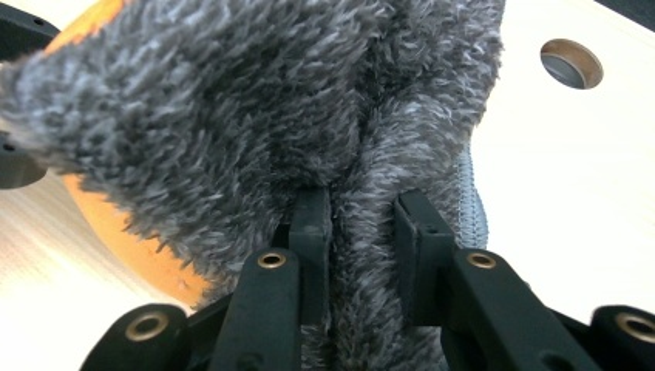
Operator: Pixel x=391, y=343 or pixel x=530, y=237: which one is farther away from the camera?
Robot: Pixel x=530, y=237.
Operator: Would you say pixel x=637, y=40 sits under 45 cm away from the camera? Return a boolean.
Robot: True
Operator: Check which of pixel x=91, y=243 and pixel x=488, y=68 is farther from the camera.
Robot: Pixel x=91, y=243.
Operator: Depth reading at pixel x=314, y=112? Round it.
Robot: 8 cm.
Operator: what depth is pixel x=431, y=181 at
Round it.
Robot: 10 cm.
